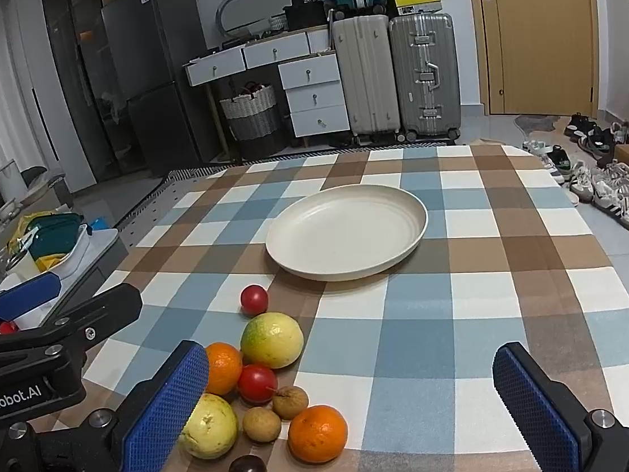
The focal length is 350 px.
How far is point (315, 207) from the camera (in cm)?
48.5
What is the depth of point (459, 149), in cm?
61.8
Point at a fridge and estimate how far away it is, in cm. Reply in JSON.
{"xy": [154, 30], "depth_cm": 161.9}
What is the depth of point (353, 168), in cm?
60.9
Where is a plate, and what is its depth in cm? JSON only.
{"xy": [349, 232], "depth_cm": 43.8}
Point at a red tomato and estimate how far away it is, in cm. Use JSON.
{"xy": [257, 384], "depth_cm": 24.6}
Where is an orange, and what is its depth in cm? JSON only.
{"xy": [317, 432], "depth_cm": 20.0}
